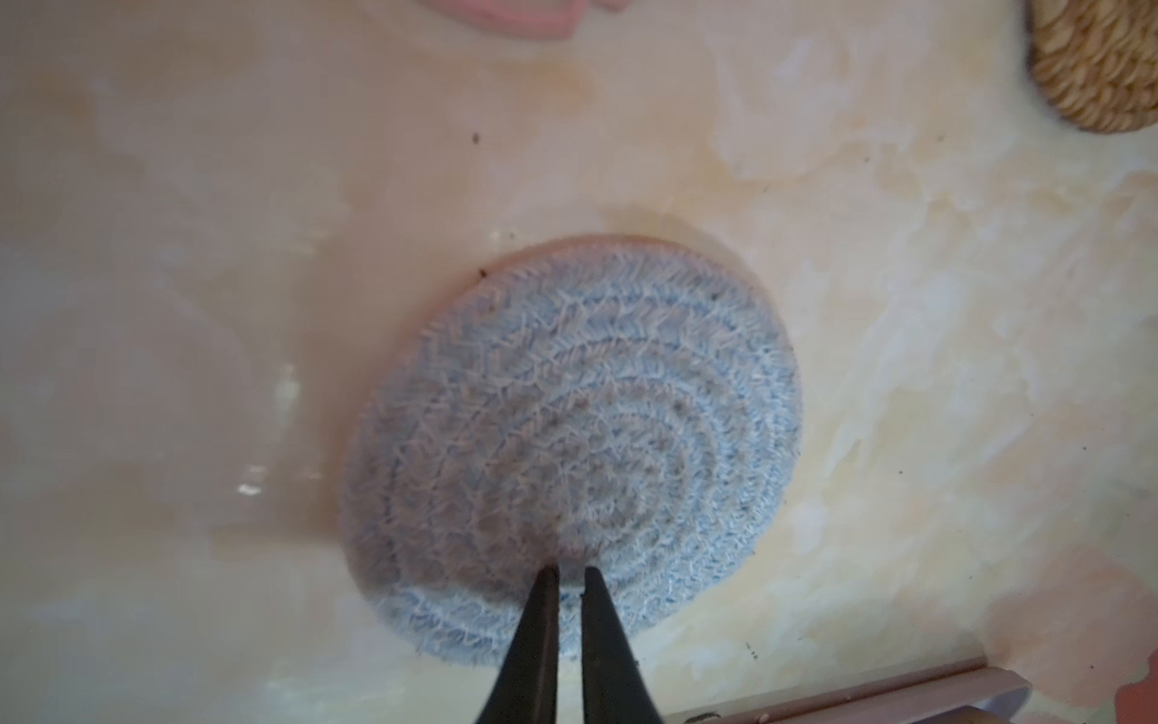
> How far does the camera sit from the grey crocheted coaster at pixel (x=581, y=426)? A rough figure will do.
Approximately 0.08 m.
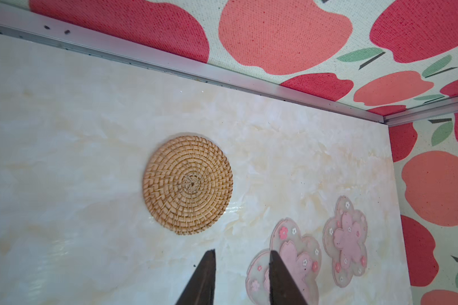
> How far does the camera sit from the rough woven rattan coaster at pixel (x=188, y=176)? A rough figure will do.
Approximately 0.23 m.
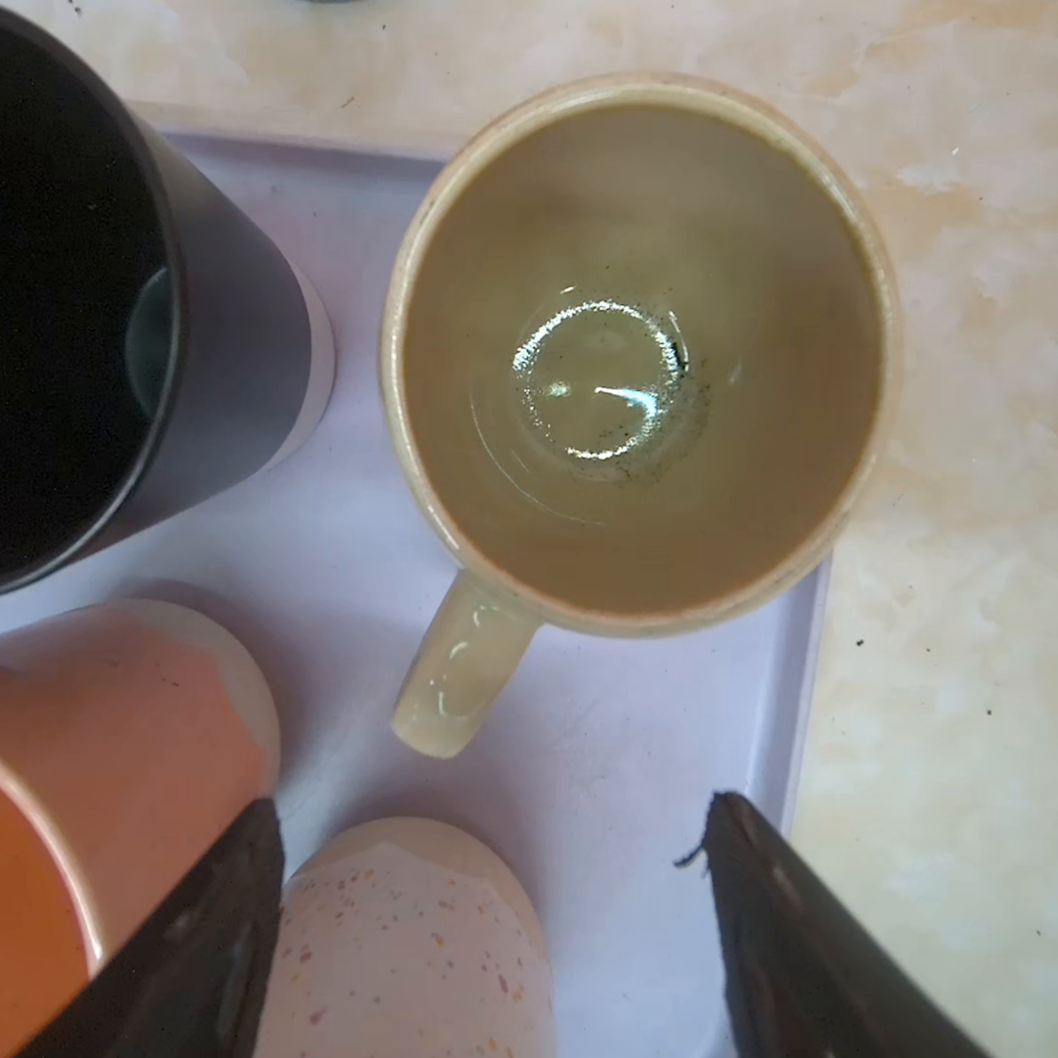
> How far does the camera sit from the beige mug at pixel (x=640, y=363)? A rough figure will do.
Approximately 0.18 m.
